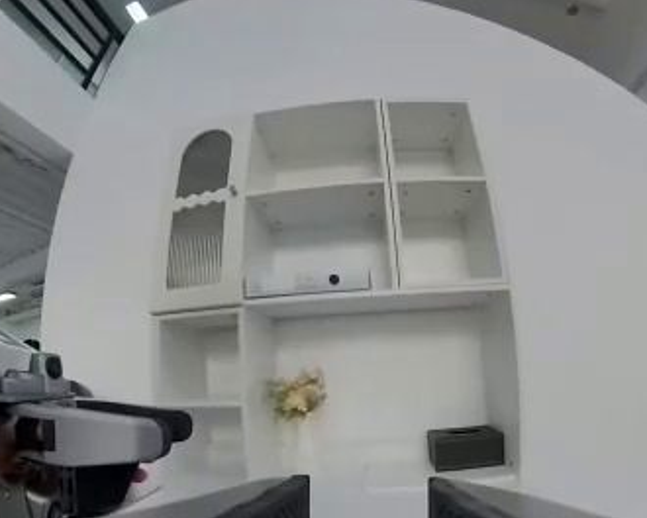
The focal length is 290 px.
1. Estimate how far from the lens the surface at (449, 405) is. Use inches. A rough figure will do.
about 31 inches
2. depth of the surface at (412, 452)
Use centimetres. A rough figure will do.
about 76 centimetres
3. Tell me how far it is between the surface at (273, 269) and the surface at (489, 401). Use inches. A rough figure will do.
about 33 inches
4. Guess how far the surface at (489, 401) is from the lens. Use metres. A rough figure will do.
about 0.75 metres
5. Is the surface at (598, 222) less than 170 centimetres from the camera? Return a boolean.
true
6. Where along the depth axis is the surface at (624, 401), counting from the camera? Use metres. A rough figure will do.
about 0.55 metres
